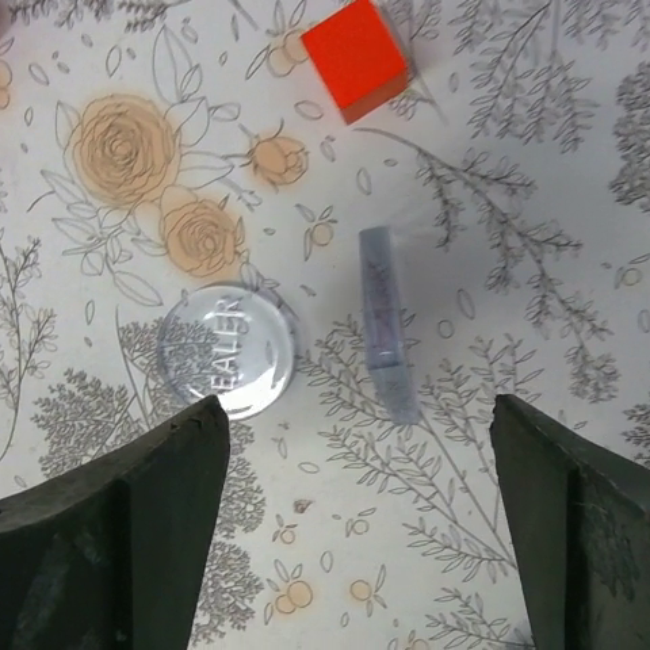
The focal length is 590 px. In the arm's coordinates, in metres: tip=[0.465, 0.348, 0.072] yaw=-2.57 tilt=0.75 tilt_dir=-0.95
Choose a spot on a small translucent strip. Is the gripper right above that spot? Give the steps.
Small translucent strip: pixel (383, 318)
Spot straight below the gripper: (370, 362)
Gap right in the image: about 0.005 m
Gap up in the image: about 0.016 m
Image right, in the arm's axes = (cos(yaw), sin(yaw)) = (cos(-2.57), sin(-2.57)) = (-0.841, -0.541)
Image up, in the arm's axes = (-sin(yaw), cos(yaw)) = (0.541, -0.841)
Move = gap right * image right + gap up * image up = 0.005 * (-0.841, -0.541) + 0.016 * (0.541, -0.841) = (0.004, -0.016) m
New position = tip + move = (0.465, 0.348) + (0.004, -0.016) = (0.469, 0.332) m
Length of the move = sqrt(0.004^2 + (-0.016)^2) = 0.016 m
Lined up (within 0.02 m)? 0.016 < 0.02, so yes
